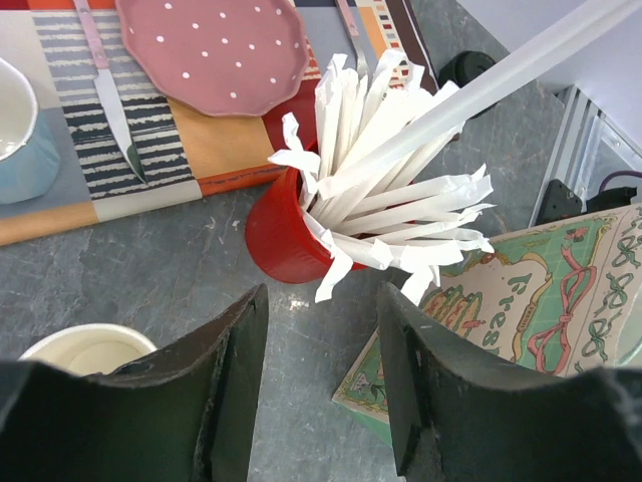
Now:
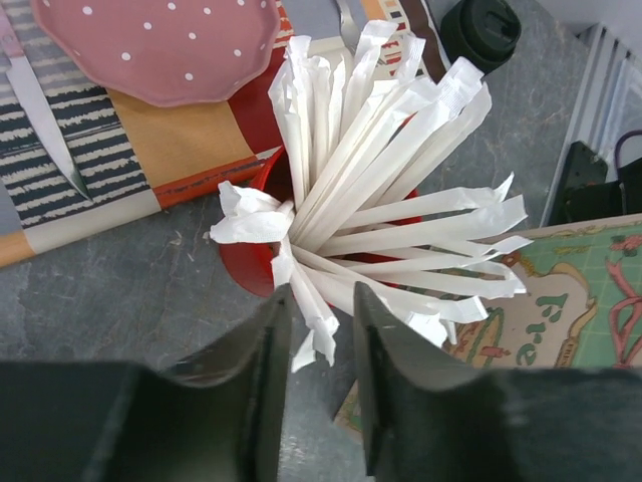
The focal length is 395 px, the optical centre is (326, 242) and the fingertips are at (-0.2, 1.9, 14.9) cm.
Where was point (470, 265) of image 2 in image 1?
[452, 230]
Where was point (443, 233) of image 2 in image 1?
[432, 207]
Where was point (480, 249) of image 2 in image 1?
[459, 217]
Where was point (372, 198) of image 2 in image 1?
[380, 187]
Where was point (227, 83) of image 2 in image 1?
[263, 103]
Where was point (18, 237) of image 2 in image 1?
[87, 206]
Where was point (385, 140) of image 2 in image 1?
[394, 135]
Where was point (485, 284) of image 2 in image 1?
[462, 242]
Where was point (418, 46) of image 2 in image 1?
[419, 71]
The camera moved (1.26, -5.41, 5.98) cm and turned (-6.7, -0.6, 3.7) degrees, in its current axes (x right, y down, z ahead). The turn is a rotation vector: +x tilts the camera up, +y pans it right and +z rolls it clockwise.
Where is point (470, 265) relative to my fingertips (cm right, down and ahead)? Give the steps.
In image 1: (452, 230)
Lens distortion: small
Corrected for the turn = (452, 230) rotated by (6.7, 0.6, -3.7) degrees = (456, 175)
Shift in y = 175 - 265 = -90 px
Pixels from centre = 175 - 242 = -67 px
Depth = (focal length * move down - pixels from centre * move ahead) / shift = (395 * (-5.41) - (-67) * 5.98) / (-90) = (-2136.95 - (-400.66)) / (-90) = -1736.29 / (-90) = 19.3 cm
Right of the camera = (x - centre x) * depth / focal length = (470 - 326) * 19.3 / 395 = 7.0 cm
Down from the camera = (y - centre y) * depth / focal length = (265 - 242) * 19.3 / 395 = 1.1 cm
From the fingertips = (right, down, depth) - fingertips = (7.0, 1.1, 19.3) - (-0.2, 1.9, 14.9) = (7.2, -0.8, 4.4) cm
Between the fingers? no
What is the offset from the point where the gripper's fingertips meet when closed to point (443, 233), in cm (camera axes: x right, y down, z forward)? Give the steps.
In image 1: (432, 207)
Lens distortion: small
Corrected for the turn = (432, 207) rotated by (6.7, 0.6, -3.7) degrees = (434, 152)
Shift in y = 152 - 233 = -81 px
Pixels from centre = 152 - 242 = -90 px
Depth = (focal length * move down - pixels from centre * move ahead) / shift = (395 * (-5.41) - (-90) * 5.98) / (-81) = (-2136.95 - (-538.2)) / (-81) = -1598.75 / (-81) = 19.7 cm
Right of the camera = (x - centre x) * depth / focal length = (443 - 326) * 19.7 / 395 = 5.8 cm
Down from the camera = (y - centre y) * depth / focal length = (233 - 242) * 19.7 / 395 = -0.4 cm
From the fingertips = (right, down, depth) - fingertips = (5.8, -0.4, 19.7) - (-0.2, 1.9, 14.9) = (6.0, -2.3, 4.8) cm
Between the fingers? no
